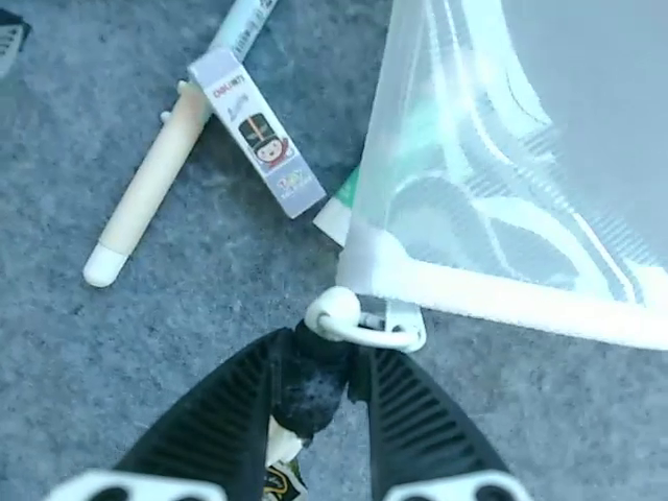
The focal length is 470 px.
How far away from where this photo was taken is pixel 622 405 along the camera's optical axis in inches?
7.59

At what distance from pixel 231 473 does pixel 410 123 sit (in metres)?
0.136

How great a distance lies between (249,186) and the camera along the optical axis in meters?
0.181

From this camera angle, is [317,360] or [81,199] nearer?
[317,360]

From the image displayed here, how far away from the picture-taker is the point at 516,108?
0.182m

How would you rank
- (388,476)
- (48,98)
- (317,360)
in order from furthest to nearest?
(48,98) > (317,360) > (388,476)

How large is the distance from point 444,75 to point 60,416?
0.196 metres

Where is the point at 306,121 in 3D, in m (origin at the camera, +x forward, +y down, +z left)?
(0.180, -0.049, 0.016)

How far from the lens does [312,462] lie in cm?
18.8

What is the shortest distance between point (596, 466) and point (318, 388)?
145mm

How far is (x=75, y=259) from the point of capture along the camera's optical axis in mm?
179

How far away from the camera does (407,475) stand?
3.17 inches

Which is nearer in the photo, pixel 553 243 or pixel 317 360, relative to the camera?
pixel 317 360

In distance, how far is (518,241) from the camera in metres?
0.182

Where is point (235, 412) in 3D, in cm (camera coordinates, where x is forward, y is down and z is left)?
(9.5, 3.3, 2.3)

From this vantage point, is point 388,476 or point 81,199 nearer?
point 388,476

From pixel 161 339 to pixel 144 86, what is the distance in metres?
0.096

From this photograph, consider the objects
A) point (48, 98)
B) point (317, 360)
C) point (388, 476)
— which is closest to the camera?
point (388, 476)

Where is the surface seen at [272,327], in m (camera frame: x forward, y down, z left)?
(0.184, 0.030, 0.030)

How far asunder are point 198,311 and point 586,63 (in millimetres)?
179

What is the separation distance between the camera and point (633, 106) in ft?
0.612

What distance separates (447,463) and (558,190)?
0.135 metres

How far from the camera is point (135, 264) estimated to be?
18.0cm
